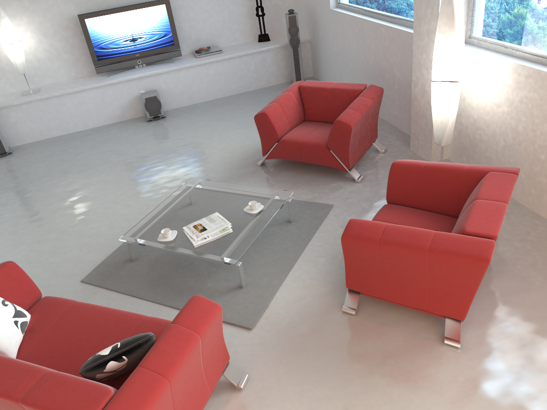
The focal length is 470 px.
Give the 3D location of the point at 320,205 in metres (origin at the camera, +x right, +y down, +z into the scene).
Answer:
(0.46, 0.00, 4.62)

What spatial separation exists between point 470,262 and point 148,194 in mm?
3630

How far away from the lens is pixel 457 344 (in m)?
3.00

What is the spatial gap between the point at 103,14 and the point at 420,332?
6.36 meters

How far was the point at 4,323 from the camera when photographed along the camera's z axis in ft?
9.60

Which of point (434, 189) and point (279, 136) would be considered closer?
point (434, 189)

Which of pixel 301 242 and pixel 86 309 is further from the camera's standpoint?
pixel 301 242

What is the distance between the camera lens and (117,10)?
7.04m

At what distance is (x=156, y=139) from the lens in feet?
21.8

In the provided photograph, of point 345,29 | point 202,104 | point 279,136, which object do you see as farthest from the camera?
point 202,104

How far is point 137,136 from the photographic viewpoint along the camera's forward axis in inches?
269

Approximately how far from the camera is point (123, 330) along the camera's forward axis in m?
2.97

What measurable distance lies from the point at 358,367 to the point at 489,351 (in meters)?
0.83

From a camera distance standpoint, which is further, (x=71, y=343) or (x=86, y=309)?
(x=86, y=309)

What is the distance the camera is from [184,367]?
2401mm

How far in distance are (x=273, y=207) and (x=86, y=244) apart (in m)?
1.89

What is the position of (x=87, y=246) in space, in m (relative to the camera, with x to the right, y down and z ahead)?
(-1.78, 0.40, 4.54)

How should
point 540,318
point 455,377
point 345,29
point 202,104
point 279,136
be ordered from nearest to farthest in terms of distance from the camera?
point 455,377, point 540,318, point 279,136, point 345,29, point 202,104

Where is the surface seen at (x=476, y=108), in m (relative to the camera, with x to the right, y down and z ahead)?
(1.91, -0.91, 4.45)

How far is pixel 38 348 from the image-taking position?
295 cm

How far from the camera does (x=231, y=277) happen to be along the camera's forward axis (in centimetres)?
387

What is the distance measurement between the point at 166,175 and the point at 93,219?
1035 mm

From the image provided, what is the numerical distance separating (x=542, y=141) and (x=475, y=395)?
219 centimetres
